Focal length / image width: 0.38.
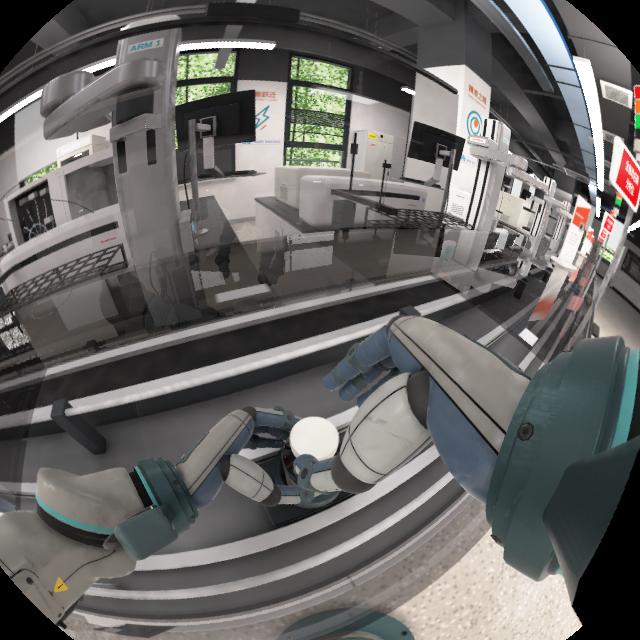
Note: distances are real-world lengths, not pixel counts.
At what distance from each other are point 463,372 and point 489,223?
161.9 cm

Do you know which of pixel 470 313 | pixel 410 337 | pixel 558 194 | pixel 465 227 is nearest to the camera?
pixel 410 337

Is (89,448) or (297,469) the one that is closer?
(297,469)

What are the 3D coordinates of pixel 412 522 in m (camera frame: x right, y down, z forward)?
(0.126, 0.276, 0.233)

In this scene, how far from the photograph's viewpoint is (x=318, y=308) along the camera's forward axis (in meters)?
0.52

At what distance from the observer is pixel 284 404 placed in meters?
0.39

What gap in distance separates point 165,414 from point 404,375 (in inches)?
16.44

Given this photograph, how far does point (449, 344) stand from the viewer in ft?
0.26

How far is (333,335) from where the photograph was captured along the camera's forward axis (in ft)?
1.45

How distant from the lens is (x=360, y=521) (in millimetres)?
240

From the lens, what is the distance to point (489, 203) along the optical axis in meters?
1.07

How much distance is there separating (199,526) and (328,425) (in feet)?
0.79

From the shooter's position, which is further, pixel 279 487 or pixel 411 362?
pixel 279 487

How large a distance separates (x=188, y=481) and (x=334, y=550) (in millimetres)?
144

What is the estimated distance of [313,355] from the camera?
1.417 feet

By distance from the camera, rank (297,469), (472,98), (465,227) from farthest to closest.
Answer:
(472,98) > (465,227) > (297,469)

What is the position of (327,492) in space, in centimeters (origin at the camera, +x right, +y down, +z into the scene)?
(0.4, 9.3, 10.9)

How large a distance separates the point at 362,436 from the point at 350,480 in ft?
0.08

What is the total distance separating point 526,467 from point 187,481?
191 mm

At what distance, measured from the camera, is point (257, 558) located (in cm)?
18.9

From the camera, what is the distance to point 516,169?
2.442 ft

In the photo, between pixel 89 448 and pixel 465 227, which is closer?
pixel 89 448

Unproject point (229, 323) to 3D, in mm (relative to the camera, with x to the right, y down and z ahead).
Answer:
(-175, 7, 448)
